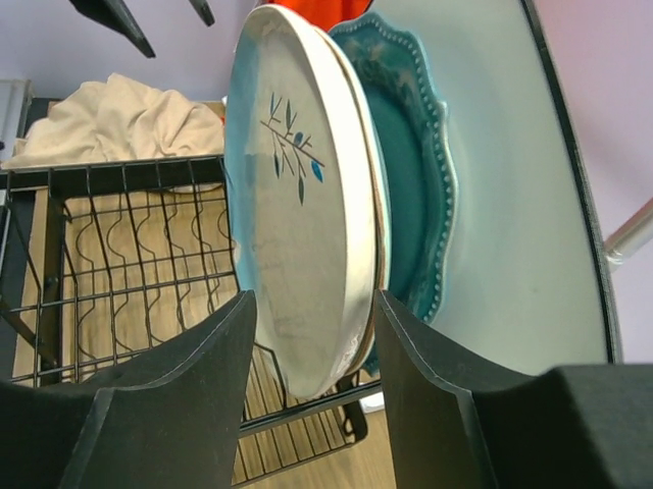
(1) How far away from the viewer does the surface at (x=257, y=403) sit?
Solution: Approximately 43.6cm.
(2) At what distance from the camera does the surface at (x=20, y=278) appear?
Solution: Approximately 47.8cm.
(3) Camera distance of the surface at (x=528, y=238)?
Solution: Approximately 14.3cm.
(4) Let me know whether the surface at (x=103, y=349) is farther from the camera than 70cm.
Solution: Nope.
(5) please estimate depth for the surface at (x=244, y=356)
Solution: Approximately 12.9cm.
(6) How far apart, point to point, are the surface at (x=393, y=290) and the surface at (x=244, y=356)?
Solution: Approximately 10.5cm.
